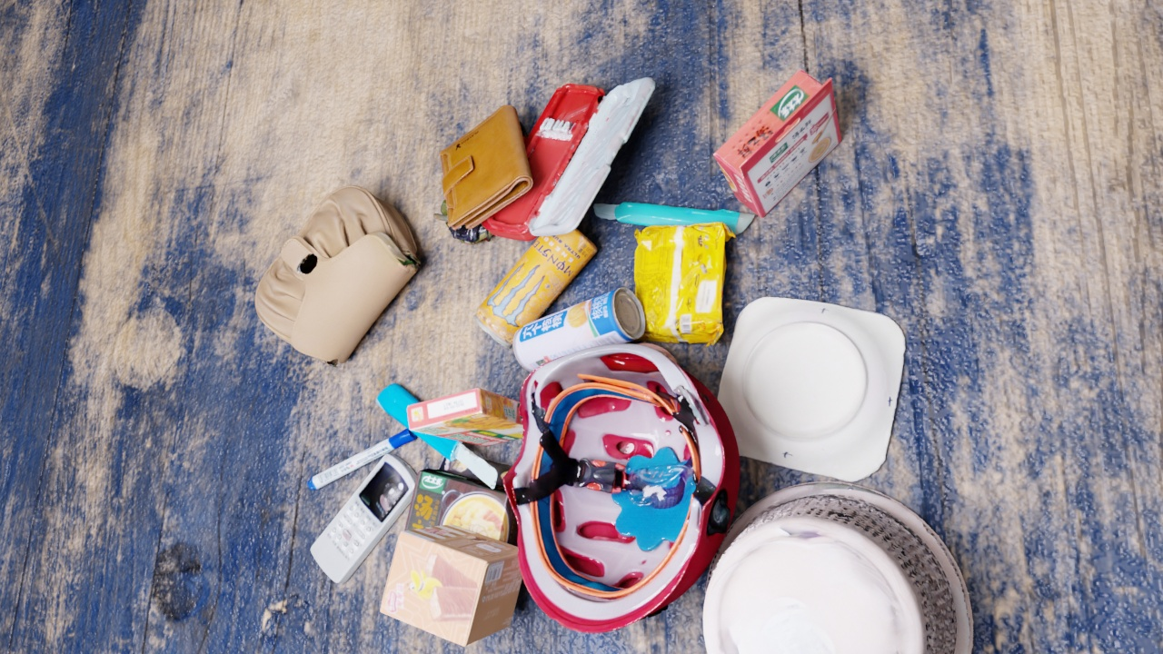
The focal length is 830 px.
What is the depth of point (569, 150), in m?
0.867
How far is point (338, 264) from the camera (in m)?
0.928
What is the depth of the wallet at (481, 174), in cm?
91.4
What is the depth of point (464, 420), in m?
0.816
